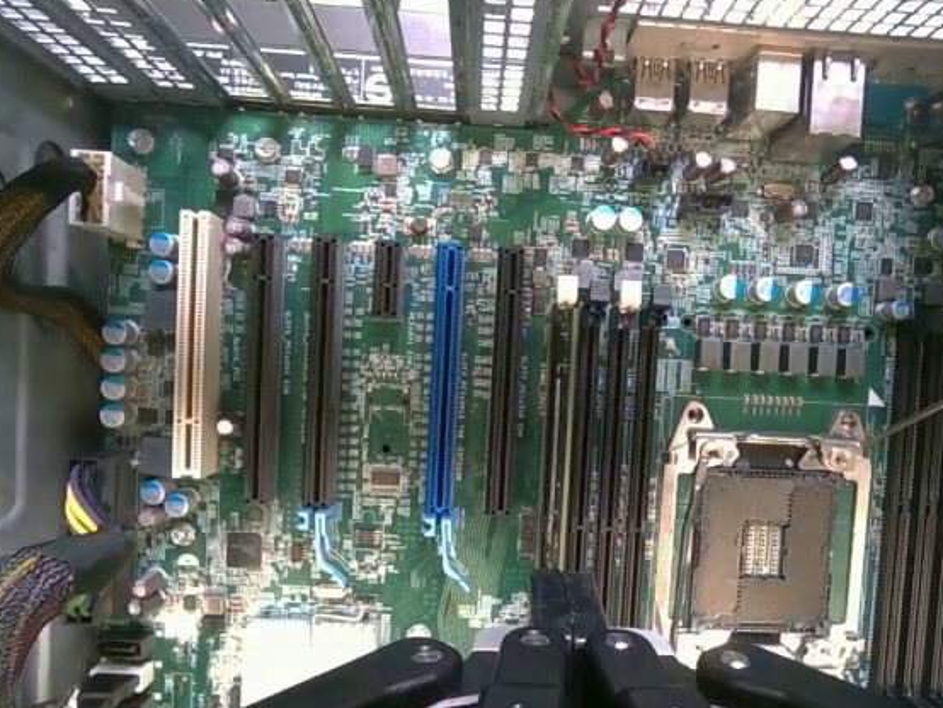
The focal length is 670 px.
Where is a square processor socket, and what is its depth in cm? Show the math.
Pixel: (758, 542)
Edge pixels: (759, 631), (769, 471)
Span in pixels = sqrt((769 - 759)^2 + (631 - 471)^2) = 160 px
Actual span ≈ 5.7 cm
Distance from the camera = focal length * actual span / span in pixels = 670 * 5.7 / 160 = 23.9 cm
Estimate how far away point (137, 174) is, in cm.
21.2
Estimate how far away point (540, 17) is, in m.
0.158
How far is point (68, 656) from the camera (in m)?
0.219
